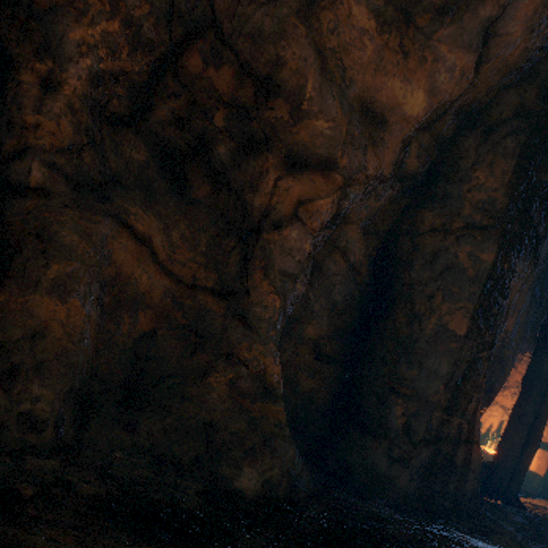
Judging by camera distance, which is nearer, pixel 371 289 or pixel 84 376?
pixel 84 376

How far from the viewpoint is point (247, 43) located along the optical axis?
4.03 meters

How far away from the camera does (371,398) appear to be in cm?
554

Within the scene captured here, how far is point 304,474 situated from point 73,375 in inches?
92.3

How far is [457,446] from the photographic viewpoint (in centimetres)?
574

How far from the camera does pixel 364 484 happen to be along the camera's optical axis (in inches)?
211

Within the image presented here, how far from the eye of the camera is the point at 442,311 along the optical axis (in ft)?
18.8

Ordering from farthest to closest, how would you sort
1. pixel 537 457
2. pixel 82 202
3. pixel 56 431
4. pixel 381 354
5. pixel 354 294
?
pixel 537 457
pixel 354 294
pixel 381 354
pixel 82 202
pixel 56 431

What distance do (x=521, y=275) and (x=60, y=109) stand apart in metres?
5.48

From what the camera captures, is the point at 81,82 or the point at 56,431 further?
the point at 81,82

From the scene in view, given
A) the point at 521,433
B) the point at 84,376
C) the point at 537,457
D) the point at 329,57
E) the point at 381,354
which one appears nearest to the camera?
the point at 84,376

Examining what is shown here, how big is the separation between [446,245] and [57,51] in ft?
13.9

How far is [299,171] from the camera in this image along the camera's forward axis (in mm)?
4449

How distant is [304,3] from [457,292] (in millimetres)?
3235

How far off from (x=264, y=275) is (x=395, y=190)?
7.92 ft

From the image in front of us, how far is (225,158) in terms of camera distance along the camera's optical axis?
4.45m

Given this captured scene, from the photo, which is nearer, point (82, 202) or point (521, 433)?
point (82, 202)

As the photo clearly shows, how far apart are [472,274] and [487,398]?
11.2 feet

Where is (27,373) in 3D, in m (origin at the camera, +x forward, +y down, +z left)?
(2.63, 0.56, 1.39)

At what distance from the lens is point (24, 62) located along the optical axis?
365 centimetres

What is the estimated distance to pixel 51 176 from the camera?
3.38 m

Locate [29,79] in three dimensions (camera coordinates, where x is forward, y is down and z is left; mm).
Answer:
(3557, -1352, 1742)

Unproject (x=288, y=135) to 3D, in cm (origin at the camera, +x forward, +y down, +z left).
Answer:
(431, -108, -7)
